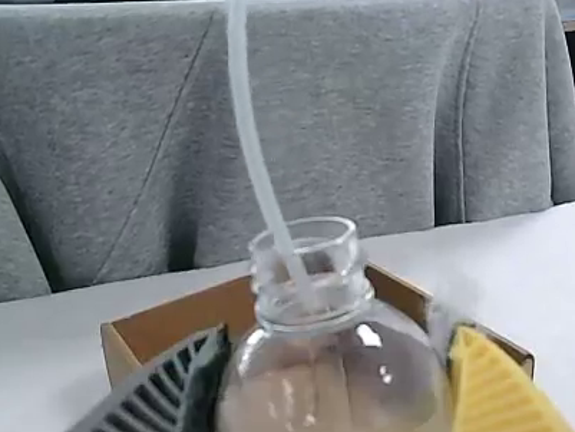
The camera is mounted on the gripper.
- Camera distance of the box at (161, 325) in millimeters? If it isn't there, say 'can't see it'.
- Roughly 363 mm
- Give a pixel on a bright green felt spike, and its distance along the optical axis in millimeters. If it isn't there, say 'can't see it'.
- can't see it
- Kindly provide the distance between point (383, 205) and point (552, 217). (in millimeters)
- Roughly 136 mm
